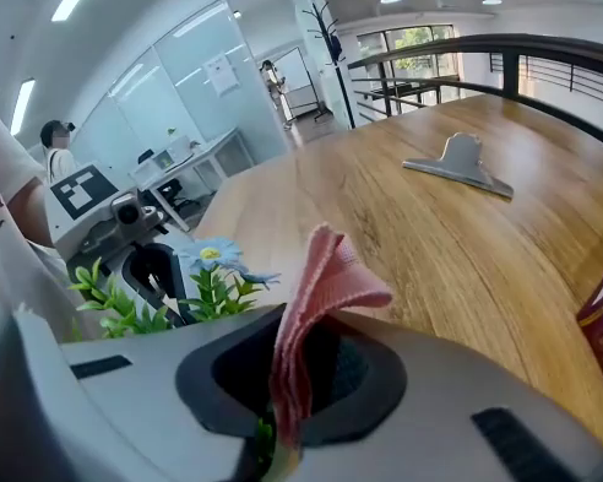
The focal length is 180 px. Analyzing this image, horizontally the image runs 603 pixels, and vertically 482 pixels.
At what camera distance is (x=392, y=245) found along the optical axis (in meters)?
0.204

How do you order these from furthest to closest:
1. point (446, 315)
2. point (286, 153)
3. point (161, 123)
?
point (161, 123)
point (286, 153)
point (446, 315)

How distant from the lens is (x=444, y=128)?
1.027 ft

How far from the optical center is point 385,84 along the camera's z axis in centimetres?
123.5

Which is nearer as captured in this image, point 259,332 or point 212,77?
point 259,332

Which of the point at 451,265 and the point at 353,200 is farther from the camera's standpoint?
the point at 353,200

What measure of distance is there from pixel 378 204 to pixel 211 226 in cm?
34.8

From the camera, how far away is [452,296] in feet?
0.474

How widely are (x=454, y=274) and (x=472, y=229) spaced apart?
65mm

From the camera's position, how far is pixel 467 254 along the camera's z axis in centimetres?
15.9

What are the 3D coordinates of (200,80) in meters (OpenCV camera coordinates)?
(-1.347, -2.066, 1.714)

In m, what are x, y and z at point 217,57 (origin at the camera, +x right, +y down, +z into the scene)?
(-1.058, -2.243, 1.521)

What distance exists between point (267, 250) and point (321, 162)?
0.824 ft

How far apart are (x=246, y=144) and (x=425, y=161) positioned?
8.575ft

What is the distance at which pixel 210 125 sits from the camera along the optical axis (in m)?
2.156

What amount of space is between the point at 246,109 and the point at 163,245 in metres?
2.613

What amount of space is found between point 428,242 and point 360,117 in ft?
7.830

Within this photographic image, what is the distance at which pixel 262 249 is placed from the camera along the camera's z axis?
0.934 feet

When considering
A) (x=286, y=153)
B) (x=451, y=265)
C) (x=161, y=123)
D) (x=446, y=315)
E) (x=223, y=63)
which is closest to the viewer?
(x=446, y=315)

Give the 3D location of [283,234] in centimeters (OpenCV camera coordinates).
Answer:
(-2.8, -0.9, 28.8)

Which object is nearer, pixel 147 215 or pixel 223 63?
pixel 147 215

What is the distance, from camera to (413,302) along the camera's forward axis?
6.24 inches

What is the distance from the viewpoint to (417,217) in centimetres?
21.3
